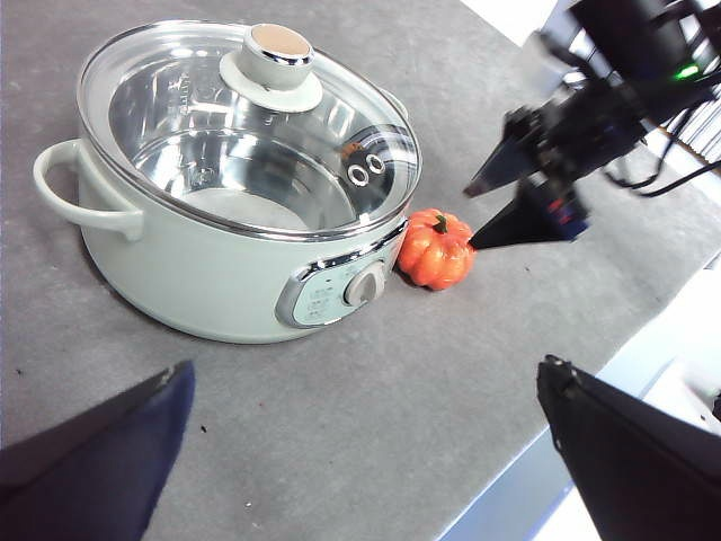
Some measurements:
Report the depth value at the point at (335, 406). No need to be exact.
The depth is 40 cm.
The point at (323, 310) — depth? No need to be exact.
About 37 cm.
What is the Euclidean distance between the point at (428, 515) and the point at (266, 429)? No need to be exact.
Looks like 13 cm.
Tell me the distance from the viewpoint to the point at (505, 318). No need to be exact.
Roughly 52 cm.
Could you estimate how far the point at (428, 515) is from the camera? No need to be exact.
That's 37 cm.
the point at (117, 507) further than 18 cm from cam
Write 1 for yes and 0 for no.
0
